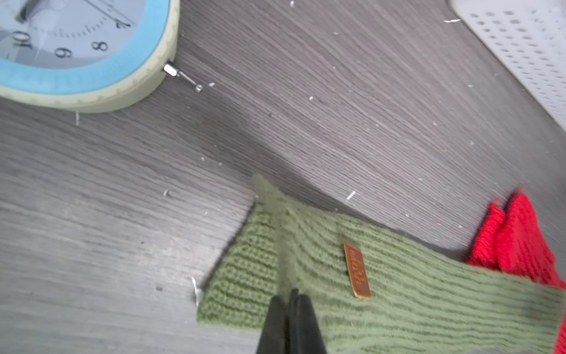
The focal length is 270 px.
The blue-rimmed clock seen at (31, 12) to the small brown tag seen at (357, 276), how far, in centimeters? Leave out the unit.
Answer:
22.8
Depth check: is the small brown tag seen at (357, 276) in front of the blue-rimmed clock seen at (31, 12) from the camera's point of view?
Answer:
no
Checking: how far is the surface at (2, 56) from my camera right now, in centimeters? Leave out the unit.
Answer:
8.2
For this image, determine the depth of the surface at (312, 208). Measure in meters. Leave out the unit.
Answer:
0.201
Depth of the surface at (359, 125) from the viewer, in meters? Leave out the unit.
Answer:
0.207
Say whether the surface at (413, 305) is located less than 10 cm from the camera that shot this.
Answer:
no
